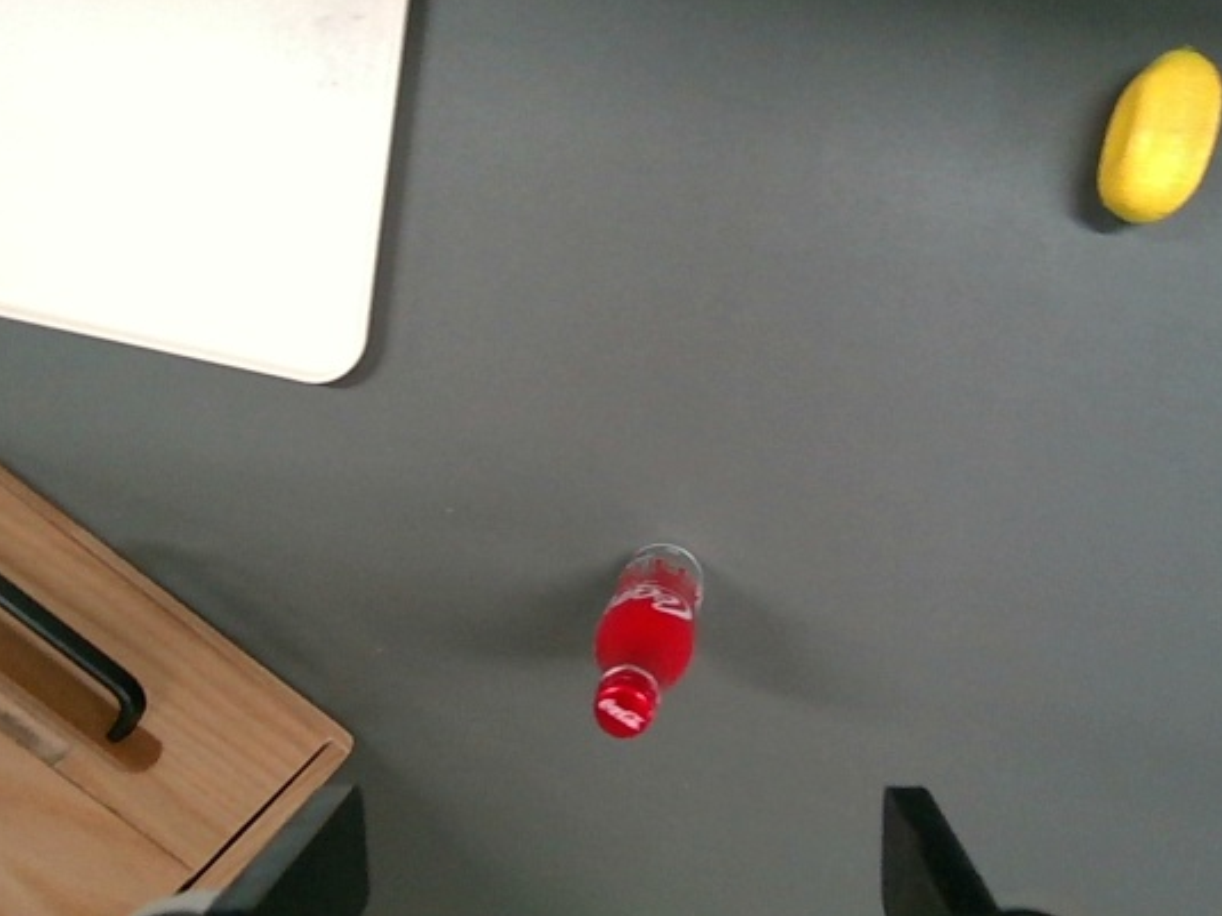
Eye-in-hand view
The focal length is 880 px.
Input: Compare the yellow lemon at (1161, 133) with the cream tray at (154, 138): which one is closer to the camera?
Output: The yellow lemon
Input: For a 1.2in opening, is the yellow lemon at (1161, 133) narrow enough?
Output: Nope
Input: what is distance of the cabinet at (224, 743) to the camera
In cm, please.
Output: 53.4cm
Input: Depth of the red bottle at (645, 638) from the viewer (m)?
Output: 0.446m
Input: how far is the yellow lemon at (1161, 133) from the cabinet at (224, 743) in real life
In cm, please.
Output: 63.4cm
